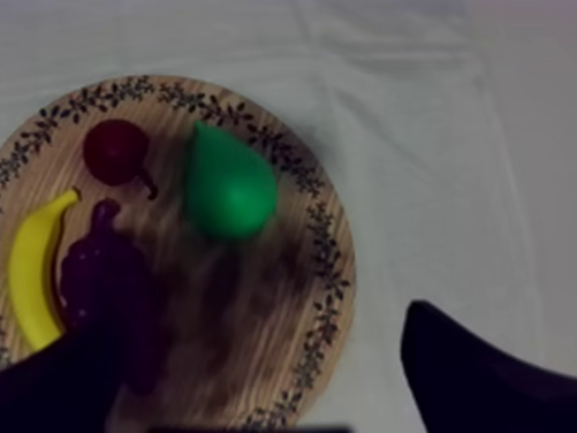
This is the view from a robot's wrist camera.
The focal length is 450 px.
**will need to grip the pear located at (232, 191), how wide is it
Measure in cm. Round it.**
Approx. 6 centimeters.

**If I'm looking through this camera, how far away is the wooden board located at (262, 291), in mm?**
Approx. 330 millimeters.

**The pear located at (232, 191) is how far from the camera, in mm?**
Approx. 285 millimeters.

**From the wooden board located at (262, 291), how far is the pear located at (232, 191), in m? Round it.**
Approx. 0.09 meters.

